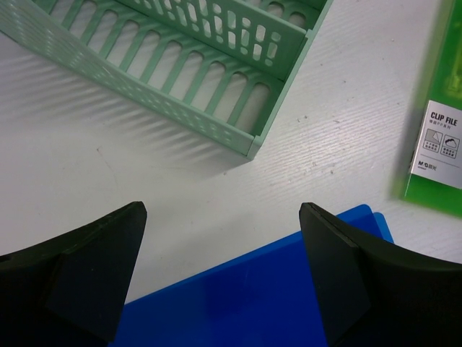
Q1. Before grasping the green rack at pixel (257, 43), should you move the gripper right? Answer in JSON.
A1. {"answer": true}

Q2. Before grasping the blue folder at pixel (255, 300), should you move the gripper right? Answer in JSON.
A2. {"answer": true}

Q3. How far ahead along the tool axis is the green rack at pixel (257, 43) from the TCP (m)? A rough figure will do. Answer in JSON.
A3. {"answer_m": 0.14}

